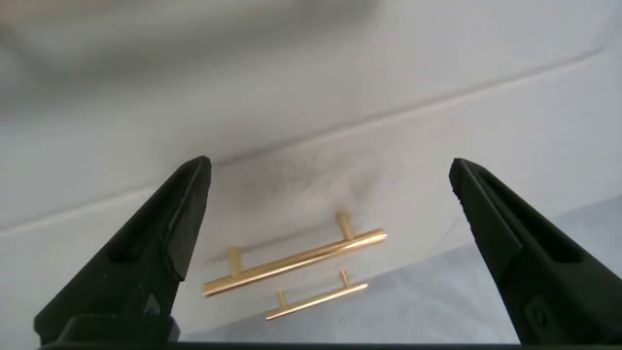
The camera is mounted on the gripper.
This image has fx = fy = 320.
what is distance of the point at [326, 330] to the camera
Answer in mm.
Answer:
593mm
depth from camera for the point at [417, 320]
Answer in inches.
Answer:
22.9in
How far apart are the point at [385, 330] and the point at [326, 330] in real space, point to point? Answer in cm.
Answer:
11.0cm
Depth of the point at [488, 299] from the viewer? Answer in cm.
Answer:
57.5cm
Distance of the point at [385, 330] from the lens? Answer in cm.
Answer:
58.5cm
